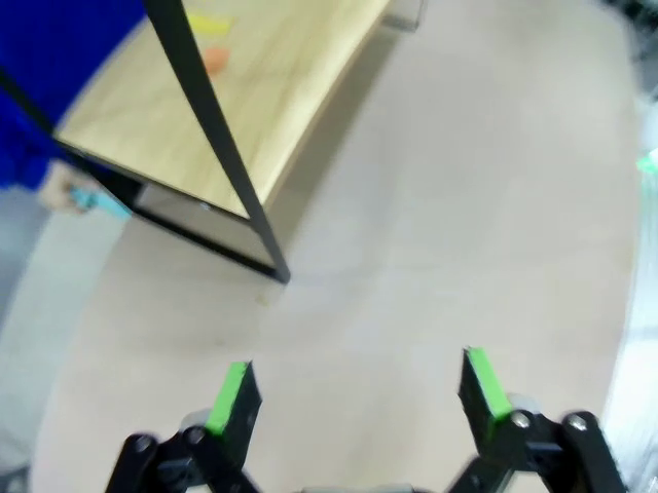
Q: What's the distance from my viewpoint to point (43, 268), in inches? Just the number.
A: 51.7
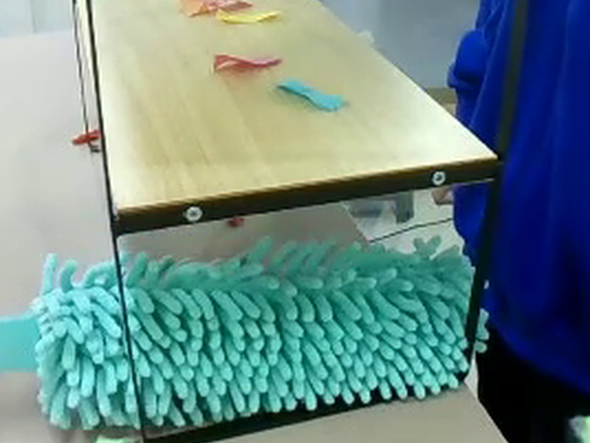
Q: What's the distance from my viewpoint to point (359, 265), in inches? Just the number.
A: 18.9
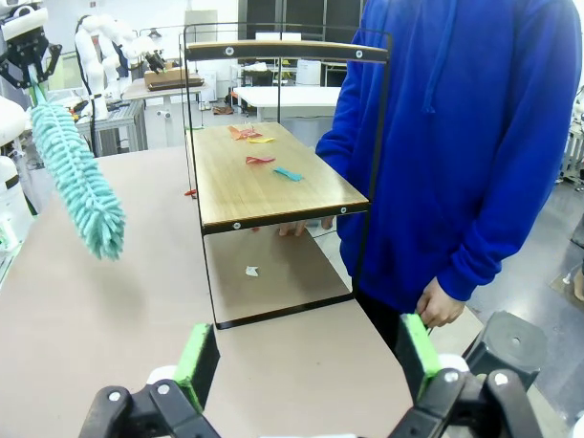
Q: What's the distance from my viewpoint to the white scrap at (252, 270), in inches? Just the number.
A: 21.6
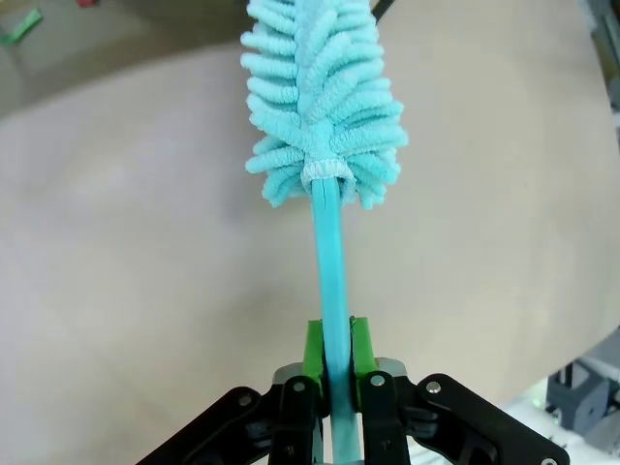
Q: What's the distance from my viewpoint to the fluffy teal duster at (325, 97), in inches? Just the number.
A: 4.5
